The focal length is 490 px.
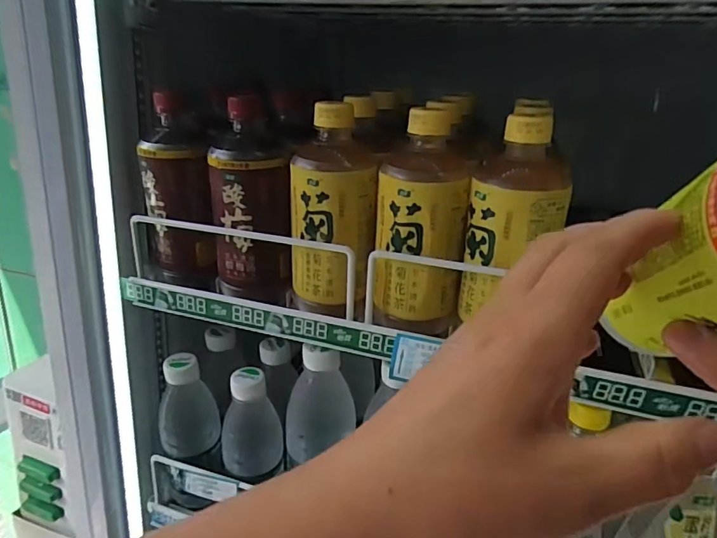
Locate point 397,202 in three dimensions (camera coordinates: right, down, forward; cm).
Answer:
(2.8, -4.8, 35.2)

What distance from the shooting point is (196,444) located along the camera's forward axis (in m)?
0.508

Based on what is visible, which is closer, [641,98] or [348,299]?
[348,299]

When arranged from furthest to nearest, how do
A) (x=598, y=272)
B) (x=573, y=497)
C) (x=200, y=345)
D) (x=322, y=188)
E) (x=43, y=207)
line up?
(x=200, y=345) > (x=43, y=207) > (x=322, y=188) > (x=598, y=272) > (x=573, y=497)

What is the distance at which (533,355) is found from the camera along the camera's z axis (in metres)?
0.145

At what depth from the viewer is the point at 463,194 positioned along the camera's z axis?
1.163 ft

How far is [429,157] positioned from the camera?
360mm

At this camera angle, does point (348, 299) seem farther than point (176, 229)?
No

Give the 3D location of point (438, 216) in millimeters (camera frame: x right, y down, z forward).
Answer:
(57, -37, 350)

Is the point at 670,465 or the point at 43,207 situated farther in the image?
the point at 43,207

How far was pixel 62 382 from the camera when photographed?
1.498 ft

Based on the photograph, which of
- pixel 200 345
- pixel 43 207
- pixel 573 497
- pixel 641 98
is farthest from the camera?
pixel 641 98

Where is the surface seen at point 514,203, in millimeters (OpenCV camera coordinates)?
(104, -44, 326)

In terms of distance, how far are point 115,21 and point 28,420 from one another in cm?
57.9

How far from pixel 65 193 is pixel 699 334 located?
0.442 meters

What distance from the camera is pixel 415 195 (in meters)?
0.344

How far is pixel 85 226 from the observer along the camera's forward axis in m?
0.420

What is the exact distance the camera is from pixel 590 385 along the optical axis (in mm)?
339

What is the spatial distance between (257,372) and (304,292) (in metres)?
0.112

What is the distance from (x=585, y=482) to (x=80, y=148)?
0.427 m

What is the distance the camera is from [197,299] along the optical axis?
0.428 metres

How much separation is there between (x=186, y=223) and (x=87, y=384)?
181 millimetres

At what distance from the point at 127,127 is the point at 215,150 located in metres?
0.112
